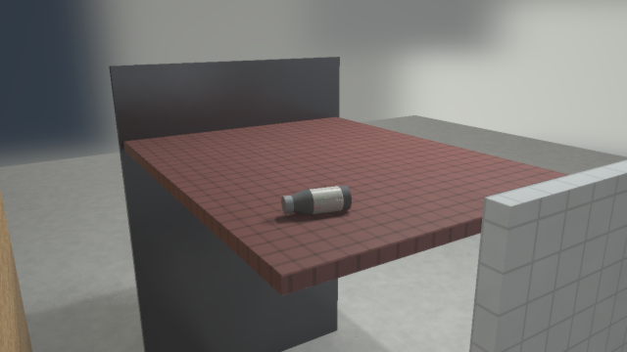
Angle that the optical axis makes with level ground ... 17°
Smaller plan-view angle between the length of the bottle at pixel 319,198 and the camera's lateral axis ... 19°
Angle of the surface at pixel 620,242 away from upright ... 0°
